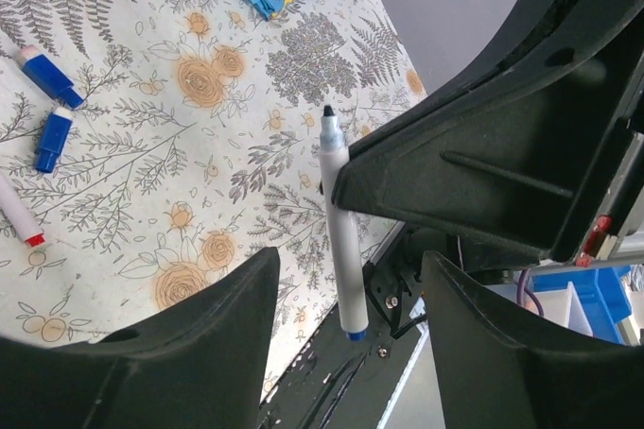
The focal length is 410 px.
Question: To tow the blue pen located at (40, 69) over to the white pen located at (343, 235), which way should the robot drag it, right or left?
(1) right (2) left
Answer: 1

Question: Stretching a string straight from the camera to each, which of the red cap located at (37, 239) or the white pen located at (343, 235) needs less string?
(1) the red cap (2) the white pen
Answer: 2

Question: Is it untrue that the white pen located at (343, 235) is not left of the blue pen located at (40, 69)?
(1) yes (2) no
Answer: 2

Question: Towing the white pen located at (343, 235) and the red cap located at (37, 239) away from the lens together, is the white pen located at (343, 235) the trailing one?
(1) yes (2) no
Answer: 1

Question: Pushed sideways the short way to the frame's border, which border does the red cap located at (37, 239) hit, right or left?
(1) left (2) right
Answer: 1

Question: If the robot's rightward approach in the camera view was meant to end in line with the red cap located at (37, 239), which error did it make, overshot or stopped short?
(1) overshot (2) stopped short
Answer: 1

